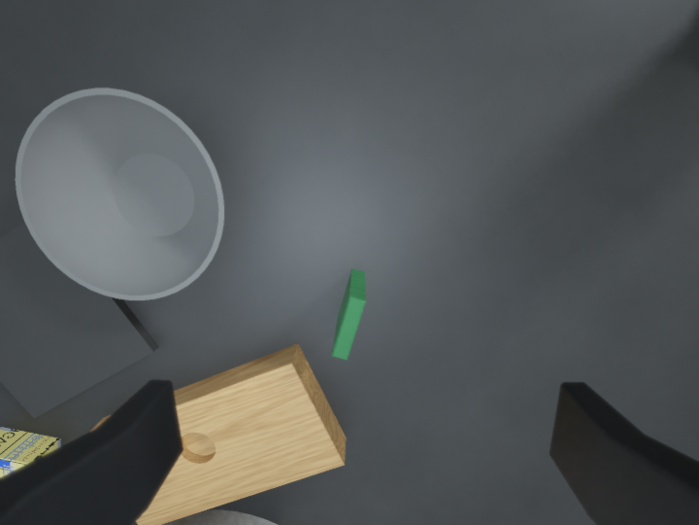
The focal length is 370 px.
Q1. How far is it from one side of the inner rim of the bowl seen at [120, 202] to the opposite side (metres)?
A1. 0.10 m

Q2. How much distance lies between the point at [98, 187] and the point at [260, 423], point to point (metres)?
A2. 0.17 m

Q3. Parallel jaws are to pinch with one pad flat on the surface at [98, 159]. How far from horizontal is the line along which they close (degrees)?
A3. 47°

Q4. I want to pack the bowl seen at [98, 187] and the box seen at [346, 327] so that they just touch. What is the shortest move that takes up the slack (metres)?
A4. 0.07 m

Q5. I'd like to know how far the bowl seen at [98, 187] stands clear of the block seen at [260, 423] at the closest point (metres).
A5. 0.07 m

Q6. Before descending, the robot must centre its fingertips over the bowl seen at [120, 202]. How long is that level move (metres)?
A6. 0.13 m

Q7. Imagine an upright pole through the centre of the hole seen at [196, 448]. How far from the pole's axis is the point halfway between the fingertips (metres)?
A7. 0.16 m

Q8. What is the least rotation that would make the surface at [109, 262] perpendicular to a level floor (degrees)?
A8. 40°

